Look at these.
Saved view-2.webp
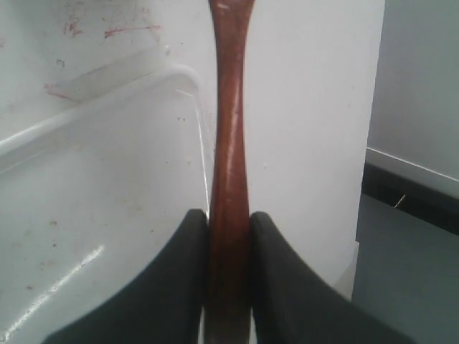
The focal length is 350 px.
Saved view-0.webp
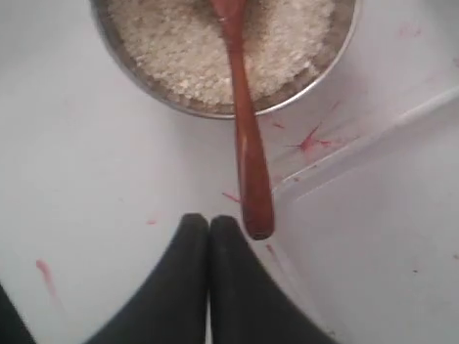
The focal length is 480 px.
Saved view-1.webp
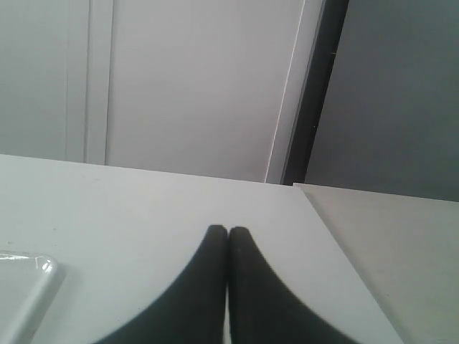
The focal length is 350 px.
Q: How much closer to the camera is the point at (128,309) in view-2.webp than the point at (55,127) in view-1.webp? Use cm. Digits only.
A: 100.0
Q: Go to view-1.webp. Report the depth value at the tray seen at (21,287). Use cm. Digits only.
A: 40.5
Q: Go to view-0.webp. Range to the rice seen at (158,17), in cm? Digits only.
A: 25.4
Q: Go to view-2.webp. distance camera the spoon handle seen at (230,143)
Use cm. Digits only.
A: 10.8
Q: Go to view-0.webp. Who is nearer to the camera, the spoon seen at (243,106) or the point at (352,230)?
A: spoon seen at (243,106)
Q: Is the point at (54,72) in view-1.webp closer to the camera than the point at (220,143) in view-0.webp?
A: no
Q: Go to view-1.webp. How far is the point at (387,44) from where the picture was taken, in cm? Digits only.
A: 101.0
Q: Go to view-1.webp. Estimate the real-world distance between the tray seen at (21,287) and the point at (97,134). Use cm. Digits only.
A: 74.5
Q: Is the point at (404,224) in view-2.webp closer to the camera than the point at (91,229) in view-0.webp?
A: no
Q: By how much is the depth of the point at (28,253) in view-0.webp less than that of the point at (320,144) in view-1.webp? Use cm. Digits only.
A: 82.7
